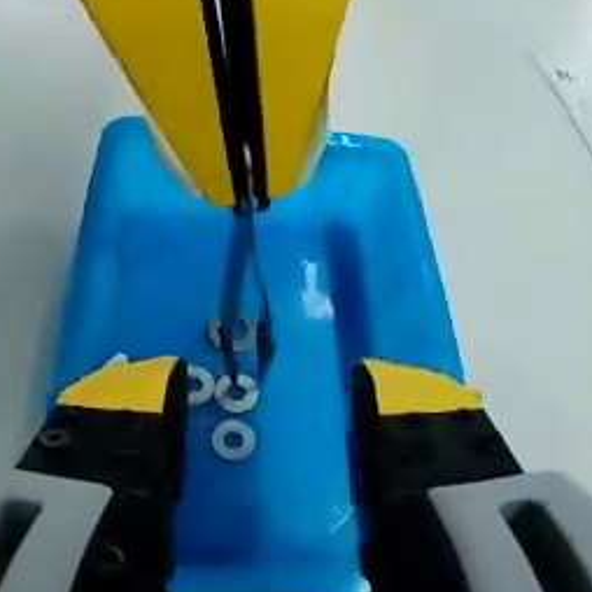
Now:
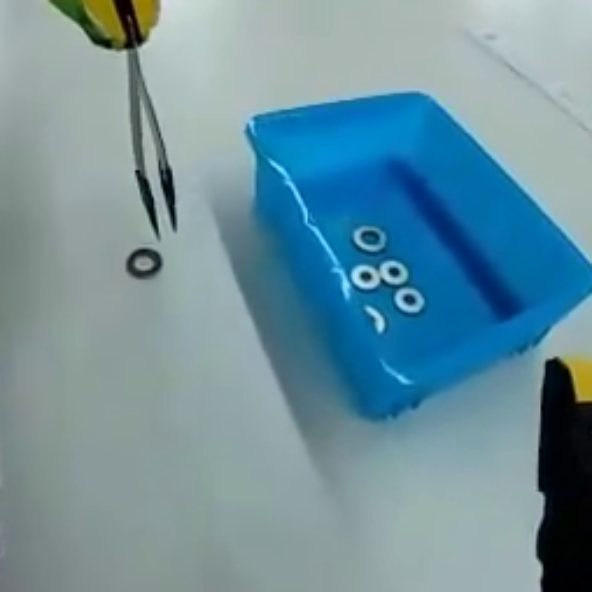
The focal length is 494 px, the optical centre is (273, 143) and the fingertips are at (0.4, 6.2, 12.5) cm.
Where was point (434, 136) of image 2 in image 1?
[389, 208]
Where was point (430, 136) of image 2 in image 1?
[384, 206]
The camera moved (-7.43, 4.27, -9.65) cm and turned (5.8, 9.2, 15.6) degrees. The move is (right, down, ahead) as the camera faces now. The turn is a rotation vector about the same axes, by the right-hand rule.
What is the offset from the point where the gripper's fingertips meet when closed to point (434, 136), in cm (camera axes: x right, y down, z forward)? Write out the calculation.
Match in image 1: (389, 208)
Lens distortion: small
Without the rotation = (389, 208) rotated by (-5.8, -9.2, -15.6) degrees = (329, 234)
Shift in x = 329 - 434 = -105 px
Pixels from centre = 329 - 273 = 56 px
Depth = (focal length * move right - pixels from centre * move ahead) / shift = (494 * (-7.43) - 56 * (-9.65)) / (-105) = (-3670.42 - (-540.4)) / (-105) = -3130.02 / (-105) = 29.8 cm
Right of the camera ~ 10.1 cm
Down from the camera ~ -0.4 cm
From the fingertips = (right, down, depth) - fingertips = (10.1, -0.4, 29.8) - (0.4, 6.2, 12.5) = (9.7, -6.6, 17.3) cm
Is that point where the fingertips would close? no
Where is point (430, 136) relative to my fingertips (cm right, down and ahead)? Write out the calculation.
Match in image 1: (384, 206)
Lens distortion: small
Without the rotation = (384, 206) rotated by (-5.8, -9.2, -15.6) degrees = (324, 233)
Shift in x = 324 - 430 = -106 px
Pixels from centre = 324 - 273 = 51 px
Depth = (focal length * move right - pixels from centre * move ahead) / shift = (494 * (-7.43) - 51 * (-9.65)) / (-106) = (-3670.42 - (-492.15)) / (-106) = -3178.27 / (-106) = 30.0 cm
Right of the camera ~ 9.9 cm
Down from the camera ~ -0.4 cm
From the fingertips = (right, down, depth) - fingertips = (9.9, -0.4, 30.0) - (0.4, 6.2, 12.5) = (9.5, -6.6, 17.5) cm
Is that point where the fingertips would close? no
